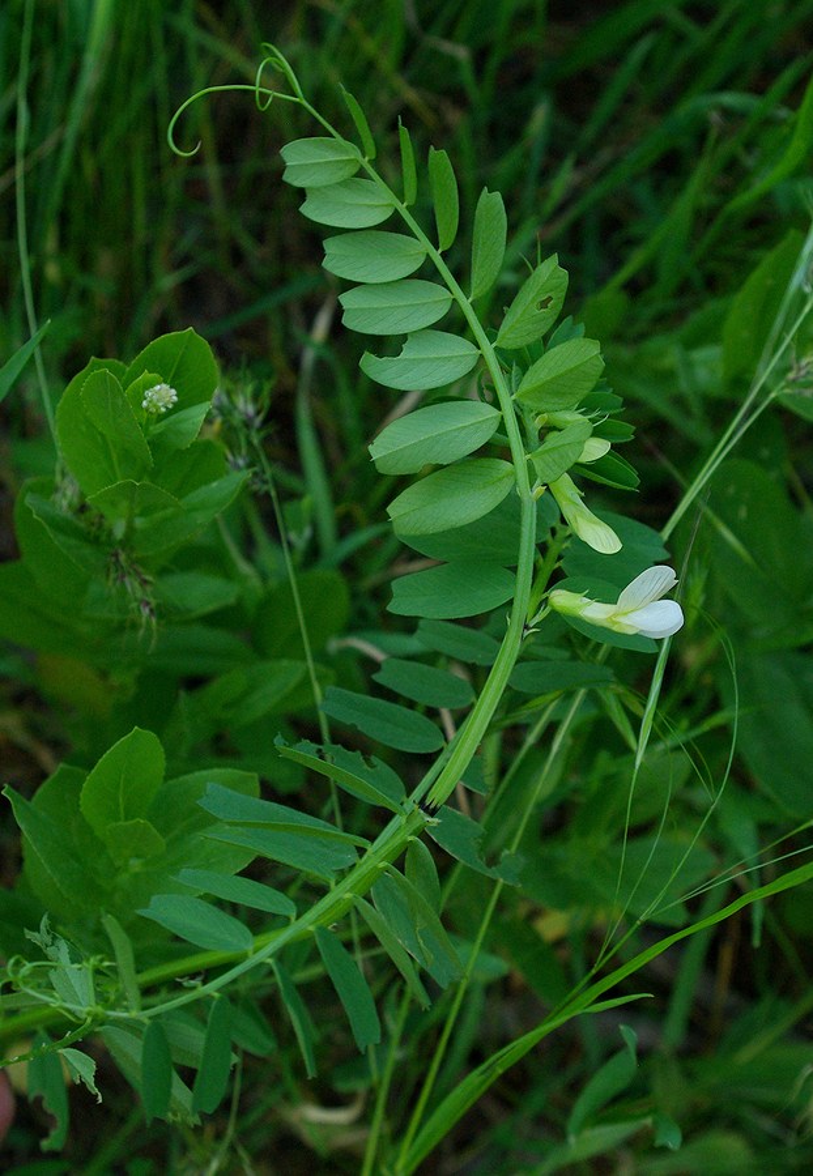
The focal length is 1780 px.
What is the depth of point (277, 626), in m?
0.361
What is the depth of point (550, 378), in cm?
27.2
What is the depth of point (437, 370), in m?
0.284
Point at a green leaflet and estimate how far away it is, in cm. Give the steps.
Pixel: (434, 435)
Edges: (371, 456), (501, 413)
Size in the image = √((501 - 371)² + (456 - 413)²) = 137 px
Physical size ≈ 2.1 cm
Depth = focal length · physical size / size in the image = 1780 · 2.1 / 137 = 27.3 cm
